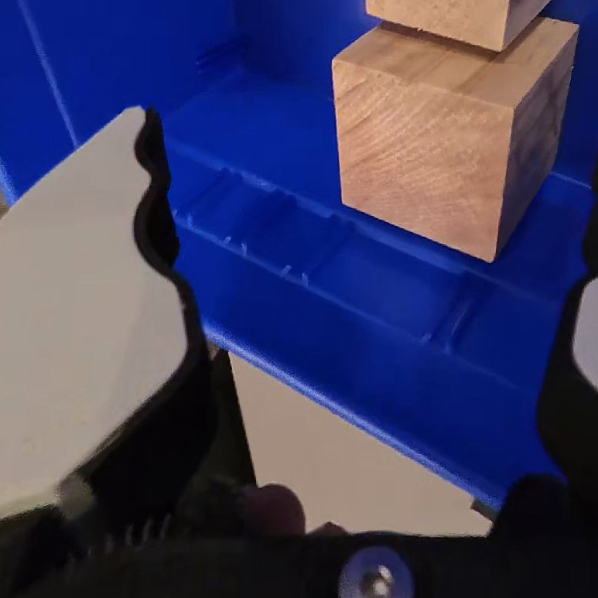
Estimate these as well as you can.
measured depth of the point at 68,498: 2.7 inches
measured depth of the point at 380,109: 6.0 inches
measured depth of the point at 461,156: 5.8 inches
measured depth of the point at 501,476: 5.8 inches
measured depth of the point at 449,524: 21.7 inches
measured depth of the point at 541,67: 5.5 inches
